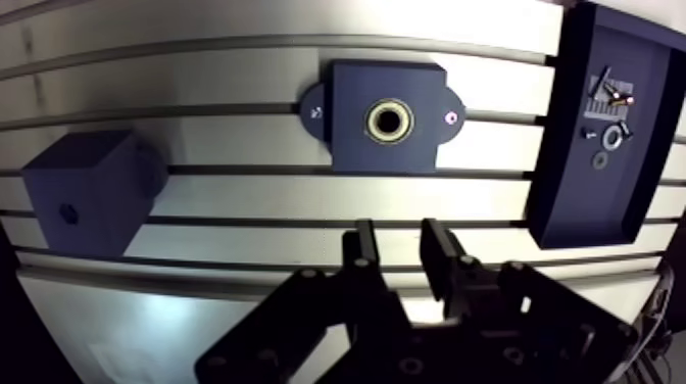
Q: How far away from the viewer does the dark blue housing sit?
A: 26.3 centimeters
Q: Guess how far the dark tray is from the lens.
A: 31.4 centimeters
Q: Is the table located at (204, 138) nearer the camera than the dark blue block, or is it the reverse?
A: the dark blue block
Q: What's the biggest dimension of the dark blue housing?
A: 12.0 centimeters
